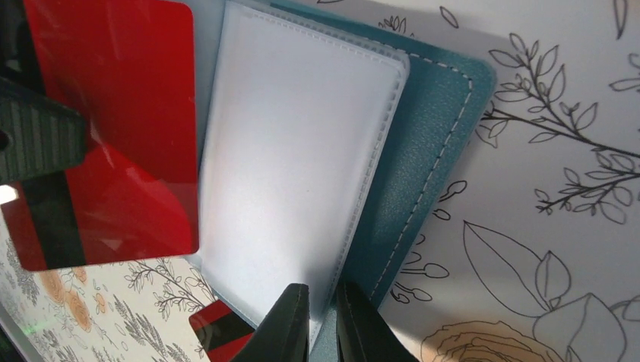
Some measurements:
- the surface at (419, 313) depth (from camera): 88 millimeters
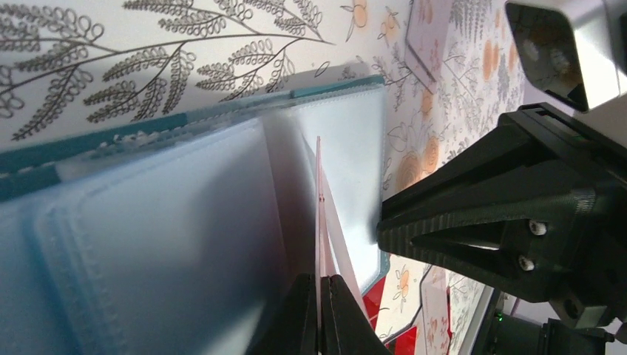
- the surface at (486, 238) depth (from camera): 162 millimeters
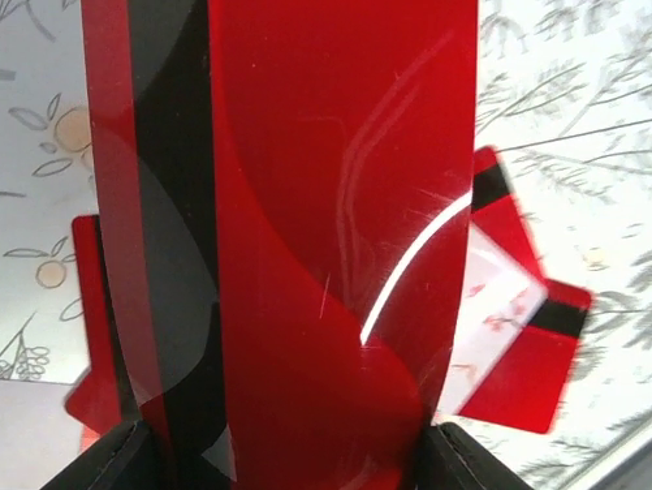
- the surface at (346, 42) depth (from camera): 74 millimeters
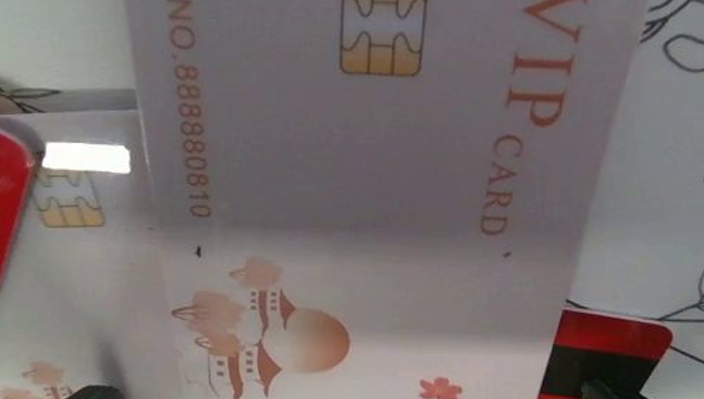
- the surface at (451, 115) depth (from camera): 70 millimeters
